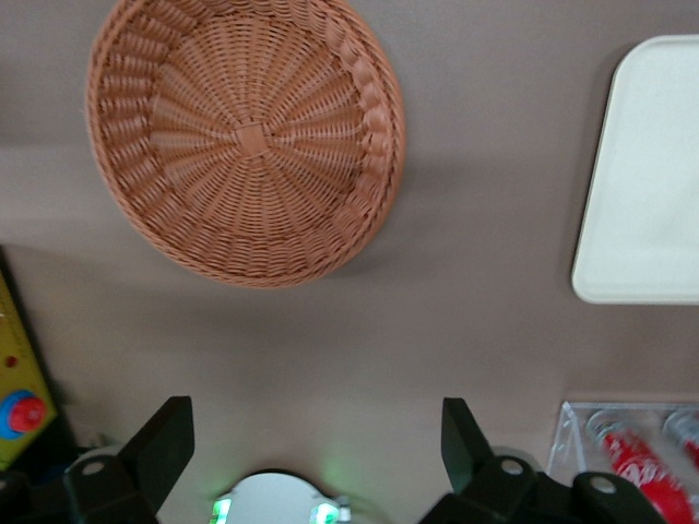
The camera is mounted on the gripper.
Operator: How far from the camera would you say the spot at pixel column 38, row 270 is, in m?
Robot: Approximately 0.518 metres.
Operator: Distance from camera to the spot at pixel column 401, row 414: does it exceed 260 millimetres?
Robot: Yes.
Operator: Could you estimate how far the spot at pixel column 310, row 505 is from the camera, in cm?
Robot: Approximately 60.8 centimetres.
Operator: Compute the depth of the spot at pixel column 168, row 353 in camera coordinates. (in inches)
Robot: Approximately 22.0 inches.
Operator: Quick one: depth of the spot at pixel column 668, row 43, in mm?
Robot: Approximately 379 millimetres.
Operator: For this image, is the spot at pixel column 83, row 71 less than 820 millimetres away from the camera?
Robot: Yes.
